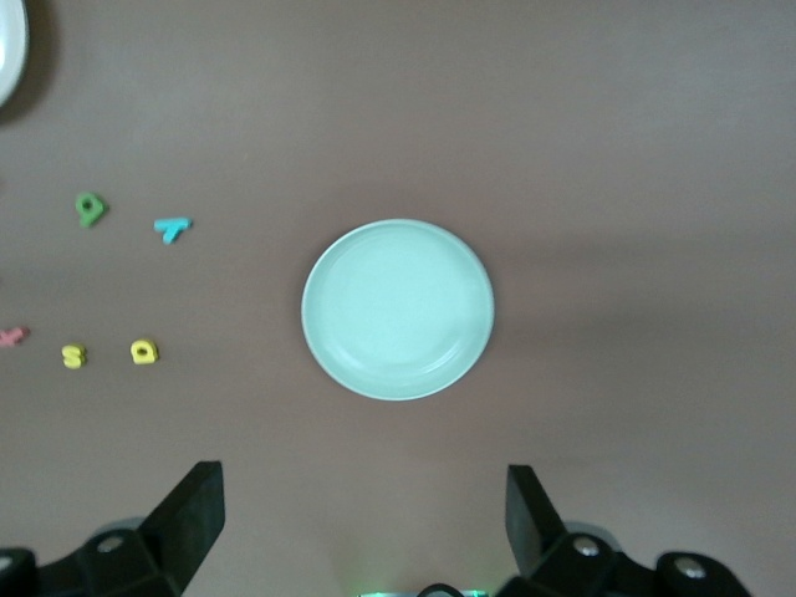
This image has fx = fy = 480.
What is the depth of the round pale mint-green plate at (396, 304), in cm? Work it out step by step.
Actual size ≈ 19.8 cm
Opposite edges: (302, 309), (493, 309)
Size in the image = 493 - 302 = 191 px
Distance from the camera = focal length × actual size / size in the image = 480 × 19.8 / 191 = 49.8 cm
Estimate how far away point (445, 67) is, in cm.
45.7
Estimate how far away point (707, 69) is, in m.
0.46
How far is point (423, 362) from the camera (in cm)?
53.9
